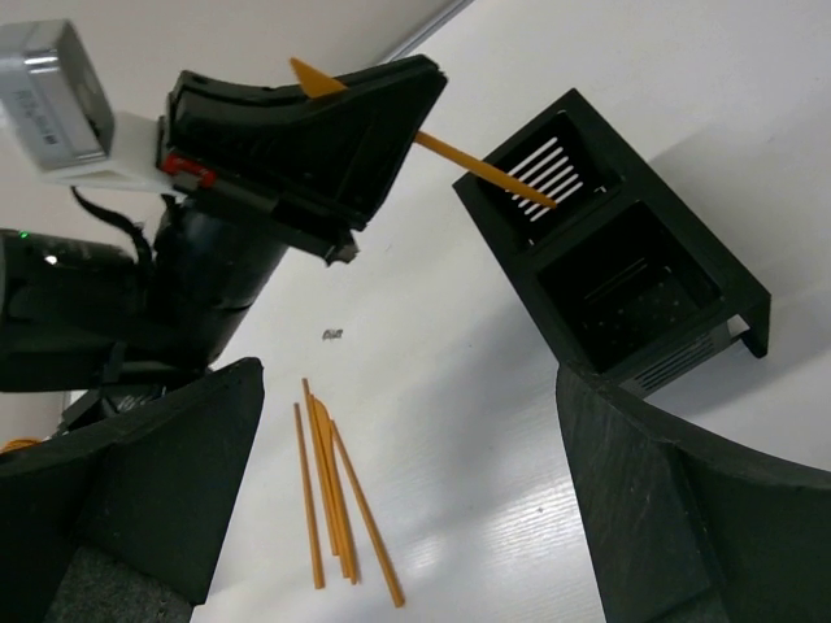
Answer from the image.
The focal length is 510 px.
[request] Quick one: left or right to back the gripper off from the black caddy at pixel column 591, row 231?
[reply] left
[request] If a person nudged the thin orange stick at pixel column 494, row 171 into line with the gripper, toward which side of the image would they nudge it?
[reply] left
